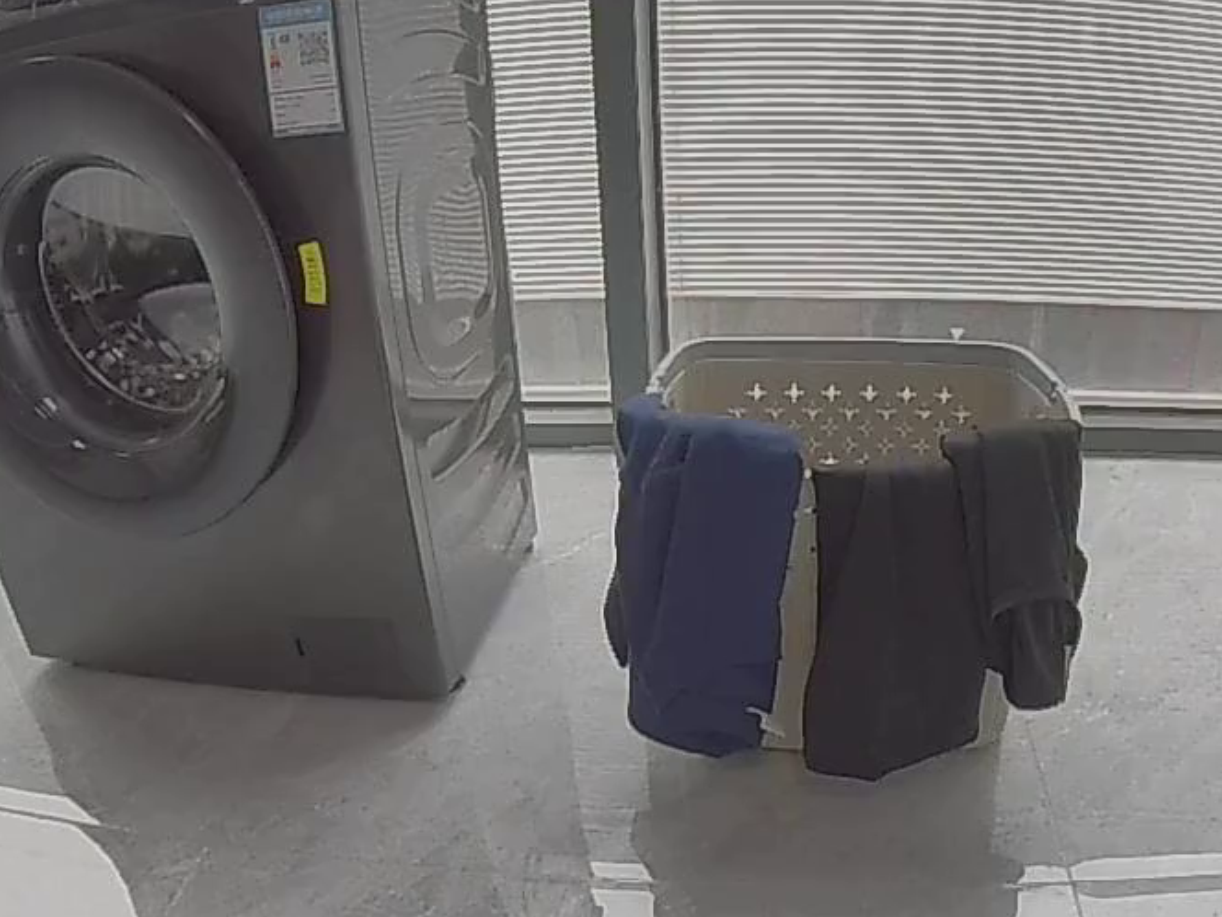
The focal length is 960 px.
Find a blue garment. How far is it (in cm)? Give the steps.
Location: (709, 494)
Edges: (615, 567), (781, 589)
Apparent size = √((781 − 615)² + (589 − 567)²) = 167 px
Physical size ≈ 14.1 cm
Distance = focal length × physical size ÷ apparent size = 960 × 14.1 ÷ 167 = 81.1 cm
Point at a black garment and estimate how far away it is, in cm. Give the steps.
Location: (1014, 474)
Edges: (1008, 428), (1050, 705)
Apparent size = √((1050 − 1008)² + (705 − 428)²) = 280 px
Physical size ≈ 22.7 cm
Distance = focal length × physical size ÷ apparent size = 960 × 22.7 ÷ 280 = 77.8 cm
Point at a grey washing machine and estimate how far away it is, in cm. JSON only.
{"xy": [181, 129], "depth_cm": 70.8}
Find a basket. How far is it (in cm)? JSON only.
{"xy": [867, 406], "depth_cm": 100.9}
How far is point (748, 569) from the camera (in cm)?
77.5
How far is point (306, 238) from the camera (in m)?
0.768
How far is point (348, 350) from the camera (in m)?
0.815
